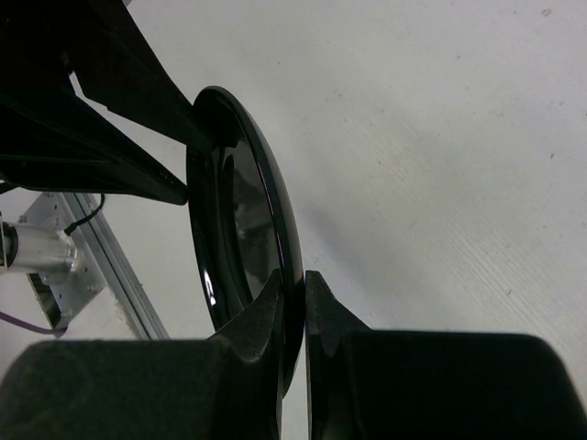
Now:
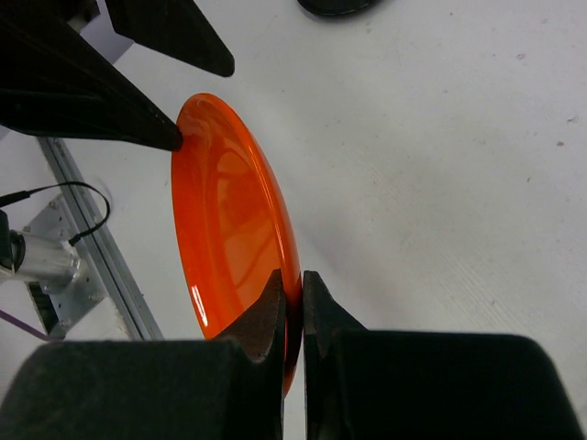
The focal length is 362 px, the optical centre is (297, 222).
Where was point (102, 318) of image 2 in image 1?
[102, 309]
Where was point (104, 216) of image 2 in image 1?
[99, 202]
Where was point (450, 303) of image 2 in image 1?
[462, 293]
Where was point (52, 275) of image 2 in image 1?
[49, 266]
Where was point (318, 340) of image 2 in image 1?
on the gripper
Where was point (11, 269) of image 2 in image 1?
[3, 264]
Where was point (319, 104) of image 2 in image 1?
[319, 76]
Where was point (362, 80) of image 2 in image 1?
[366, 47]
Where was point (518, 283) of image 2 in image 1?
[538, 271]
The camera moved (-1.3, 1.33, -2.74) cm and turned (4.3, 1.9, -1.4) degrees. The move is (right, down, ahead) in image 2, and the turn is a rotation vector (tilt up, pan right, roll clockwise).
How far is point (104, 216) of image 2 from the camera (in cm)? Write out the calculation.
In image 1: (99, 202)
Lens distortion: small
Corrected for the turn = (99, 202) rotated by (-4.3, -1.9, 1.4) degrees = (84, 224)
Disparity in x = 84 − 104 = -20 px
Pixels from centre = 84 − 297 = -213 px
Depth = (focal length × move right − pixels from centre × move ahead) / disparity = (362 × (-1.3) − (-213) × (-2.74)) / (-20) = (-470.6 − 583.62) / (-20) = -1054.22 / (-20) = 52.7 cm
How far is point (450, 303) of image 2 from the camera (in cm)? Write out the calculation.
In image 1: (462, 293)
Lens distortion: small
Corrected for the turn = (462, 293) rotated by (-4.3, -1.9, 1.4) degrees = (448, 324)
Disparity in y = 324 − 303 = 21 px
Pixels from centre = 324 − 222 = 102 px
Depth = (focal length × move down − pixels from centre × move ahead) / disparity = (362 × 1.33 − 102 × (-2.74)) / 21 = (481.46 − (-279.48)) / 21 = 760.94 / 21 = 36.2 cm
